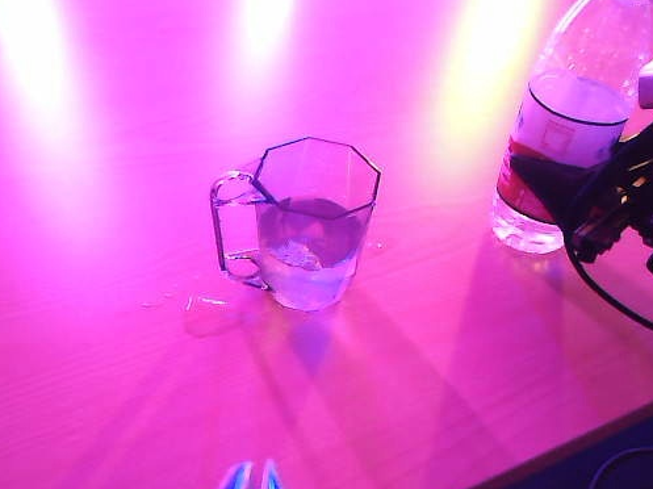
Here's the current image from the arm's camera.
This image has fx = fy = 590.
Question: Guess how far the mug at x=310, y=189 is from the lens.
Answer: ~42.0 centimeters

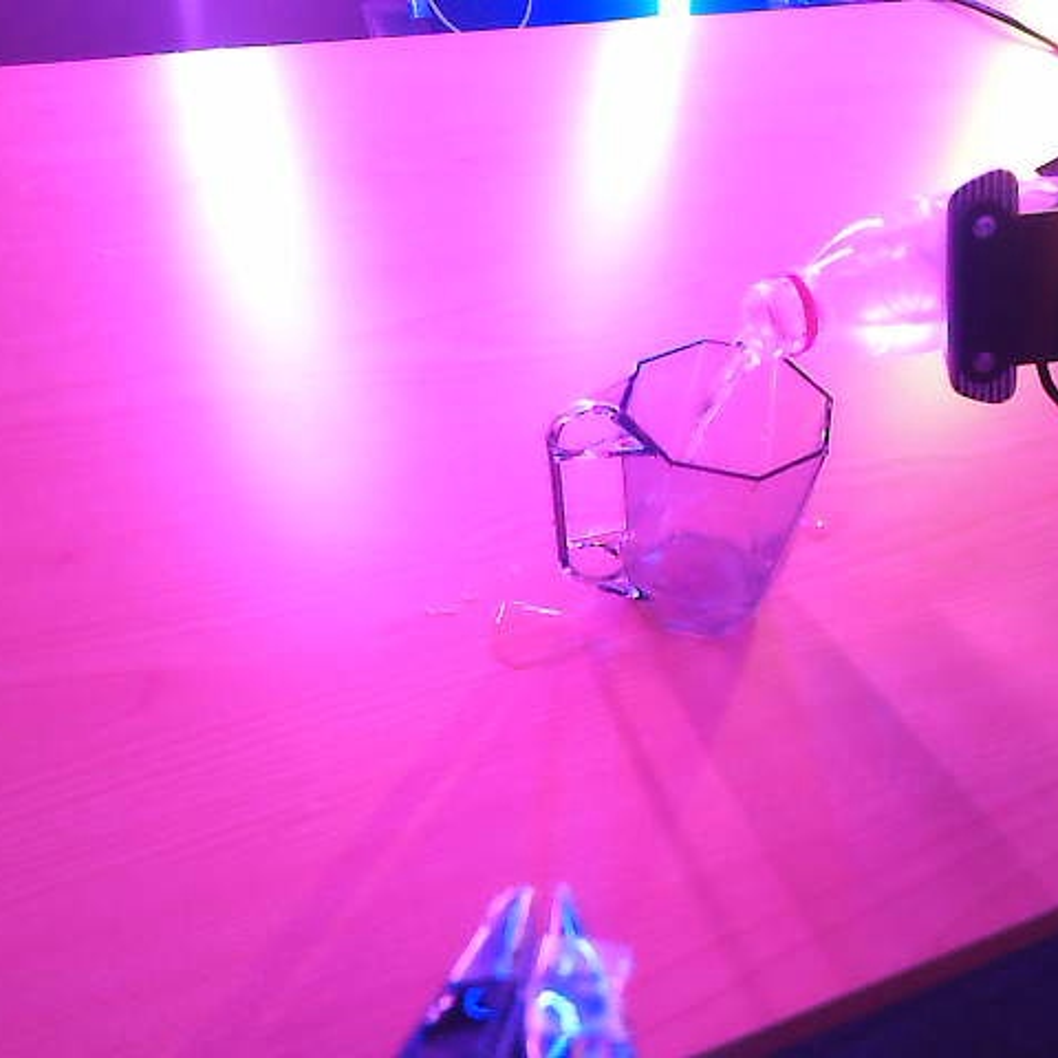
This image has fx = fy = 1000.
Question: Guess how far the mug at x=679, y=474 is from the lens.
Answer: ~35.5 centimeters

